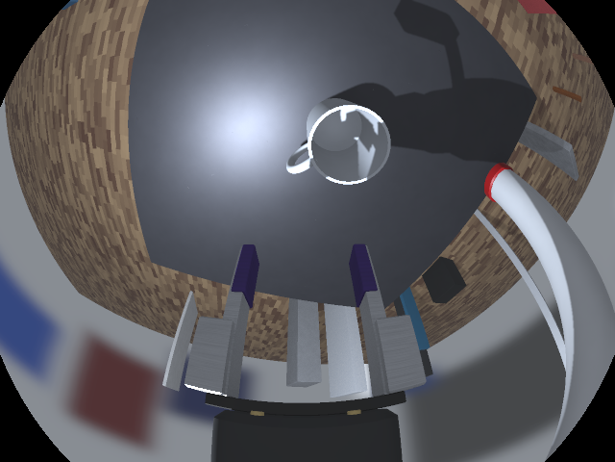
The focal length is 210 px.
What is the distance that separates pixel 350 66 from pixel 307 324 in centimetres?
150.0

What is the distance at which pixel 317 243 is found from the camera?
1.338 ft

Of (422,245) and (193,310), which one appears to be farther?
(193,310)

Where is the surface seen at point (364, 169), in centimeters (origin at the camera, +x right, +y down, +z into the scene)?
(6.3, -6.7, 21.5)

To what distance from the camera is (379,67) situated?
0.675ft

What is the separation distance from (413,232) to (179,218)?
484 mm

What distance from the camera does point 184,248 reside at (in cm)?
41.5

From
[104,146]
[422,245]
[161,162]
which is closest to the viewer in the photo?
[161,162]

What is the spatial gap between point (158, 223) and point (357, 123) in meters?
0.43

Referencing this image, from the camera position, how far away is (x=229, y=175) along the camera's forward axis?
31.0cm

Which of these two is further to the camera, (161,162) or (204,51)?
(161,162)

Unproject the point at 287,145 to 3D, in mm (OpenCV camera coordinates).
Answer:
(-29, -124, 283)

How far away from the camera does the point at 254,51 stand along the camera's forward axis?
19.1 cm

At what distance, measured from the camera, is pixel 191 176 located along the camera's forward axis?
1.003 ft

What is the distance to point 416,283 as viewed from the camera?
198.4cm

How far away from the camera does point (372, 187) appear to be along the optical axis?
0.33 metres

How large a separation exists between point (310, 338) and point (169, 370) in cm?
141.6
